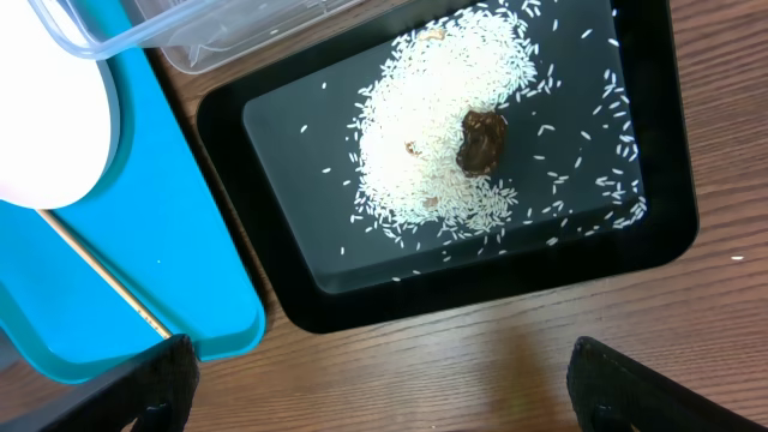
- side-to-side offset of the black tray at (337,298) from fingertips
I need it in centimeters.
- 3.7 centimeters left to line up with the black tray at (337,298).
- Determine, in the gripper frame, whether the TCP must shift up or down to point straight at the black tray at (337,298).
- In the gripper's own frame, pointing straight at the black tray at (337,298) requires the gripper to move down.
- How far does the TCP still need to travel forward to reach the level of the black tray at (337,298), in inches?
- 7.6 inches in the pointing direction.
